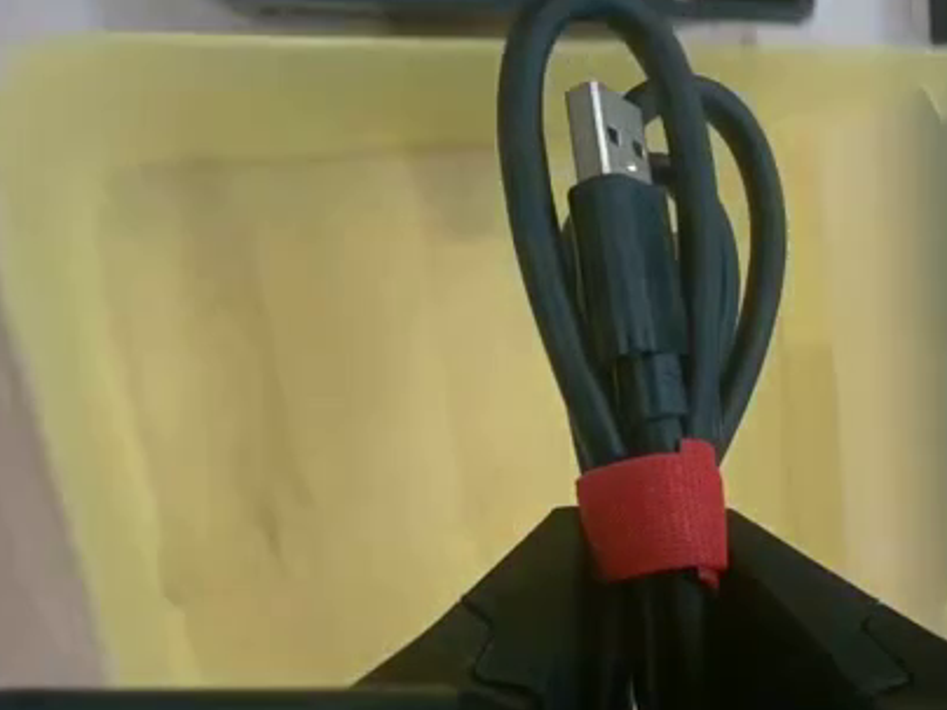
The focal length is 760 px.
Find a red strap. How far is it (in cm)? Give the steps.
Position in the image: (648, 519)
Edge pixels: (582, 528), (723, 508)
Size in the image = √((723 - 582)² + (528 - 508)²) = 142 px
True size ≈ 1.7 cm
Depth = focal length · true size / size in the image = 760 · 1.7 / 142 = 9.1 cm
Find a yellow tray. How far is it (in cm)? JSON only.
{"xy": [242, 331], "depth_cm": 19.2}
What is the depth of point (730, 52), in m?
0.189
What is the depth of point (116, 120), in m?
0.175
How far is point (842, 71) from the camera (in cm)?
19.9
